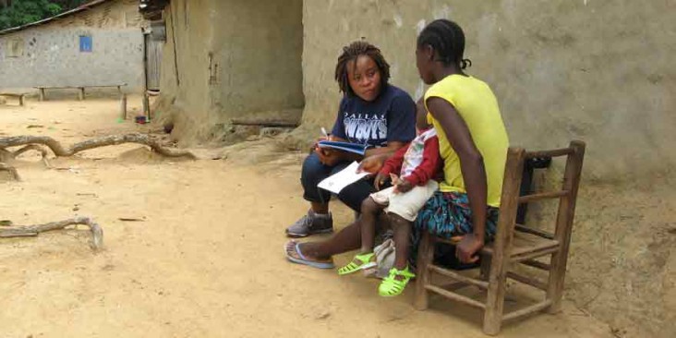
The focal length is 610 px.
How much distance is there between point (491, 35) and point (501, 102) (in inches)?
16.2

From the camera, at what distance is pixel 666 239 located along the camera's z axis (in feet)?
8.39

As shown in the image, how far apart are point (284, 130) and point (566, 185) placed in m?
5.81

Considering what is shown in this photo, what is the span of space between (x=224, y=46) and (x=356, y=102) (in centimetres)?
544

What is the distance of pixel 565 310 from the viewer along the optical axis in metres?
2.87

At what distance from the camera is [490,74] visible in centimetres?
348

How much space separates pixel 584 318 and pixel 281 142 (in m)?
4.75

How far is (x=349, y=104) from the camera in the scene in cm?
361

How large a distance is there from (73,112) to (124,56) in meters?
5.45

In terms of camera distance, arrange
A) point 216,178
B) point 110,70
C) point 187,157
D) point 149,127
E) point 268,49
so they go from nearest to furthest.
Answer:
point 216,178 → point 187,157 → point 268,49 → point 149,127 → point 110,70

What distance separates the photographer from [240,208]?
182 inches

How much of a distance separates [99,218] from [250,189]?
1395 mm

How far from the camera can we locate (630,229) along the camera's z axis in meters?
2.70

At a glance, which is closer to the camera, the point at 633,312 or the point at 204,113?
the point at 633,312

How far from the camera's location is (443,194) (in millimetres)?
2691

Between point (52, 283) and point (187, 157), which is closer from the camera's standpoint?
point (52, 283)

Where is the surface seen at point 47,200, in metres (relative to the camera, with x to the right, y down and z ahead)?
(-2.23, 0.24, 4.65)

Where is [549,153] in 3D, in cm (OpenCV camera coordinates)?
(88, -6, 252)

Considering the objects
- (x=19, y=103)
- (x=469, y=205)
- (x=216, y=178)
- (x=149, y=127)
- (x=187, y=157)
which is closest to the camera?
(x=469, y=205)

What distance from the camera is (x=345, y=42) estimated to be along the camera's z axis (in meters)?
5.61

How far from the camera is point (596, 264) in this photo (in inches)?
112

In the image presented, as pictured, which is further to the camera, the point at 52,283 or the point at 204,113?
the point at 204,113

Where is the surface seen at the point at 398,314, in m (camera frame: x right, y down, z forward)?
(0.28, 0.68, 2.82)
